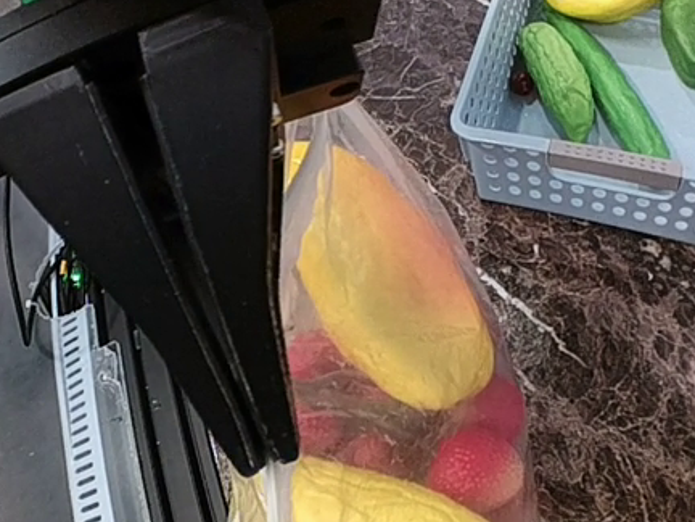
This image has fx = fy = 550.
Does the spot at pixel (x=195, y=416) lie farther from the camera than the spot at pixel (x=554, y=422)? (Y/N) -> Y
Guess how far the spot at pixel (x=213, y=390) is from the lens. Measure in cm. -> 9.0 cm
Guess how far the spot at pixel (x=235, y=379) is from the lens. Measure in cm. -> 9.2 cm
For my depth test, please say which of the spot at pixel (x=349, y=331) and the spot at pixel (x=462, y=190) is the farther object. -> the spot at pixel (x=462, y=190)
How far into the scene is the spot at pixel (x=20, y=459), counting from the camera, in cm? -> 38.2 cm
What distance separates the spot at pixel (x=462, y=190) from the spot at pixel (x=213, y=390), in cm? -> 34.1 cm
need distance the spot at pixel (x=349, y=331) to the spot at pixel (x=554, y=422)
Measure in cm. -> 18.6 cm
